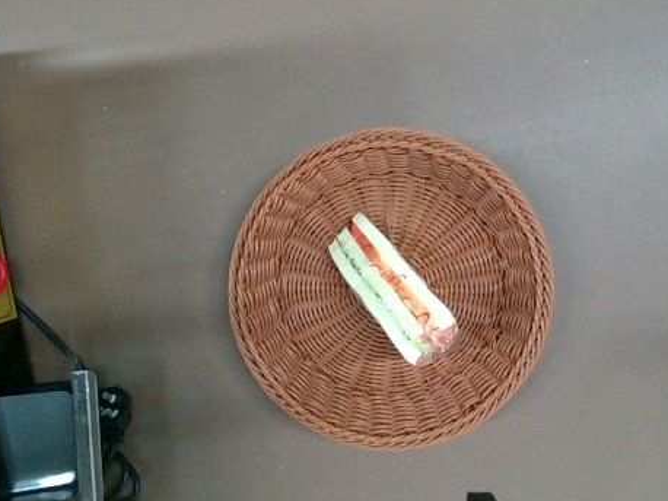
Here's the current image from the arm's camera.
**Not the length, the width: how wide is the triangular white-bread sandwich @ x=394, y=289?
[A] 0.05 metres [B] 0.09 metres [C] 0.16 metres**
A

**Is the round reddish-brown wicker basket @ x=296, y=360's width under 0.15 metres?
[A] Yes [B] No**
B

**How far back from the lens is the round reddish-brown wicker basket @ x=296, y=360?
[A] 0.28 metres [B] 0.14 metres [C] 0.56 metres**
C

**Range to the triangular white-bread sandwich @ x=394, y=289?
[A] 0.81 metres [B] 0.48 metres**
B

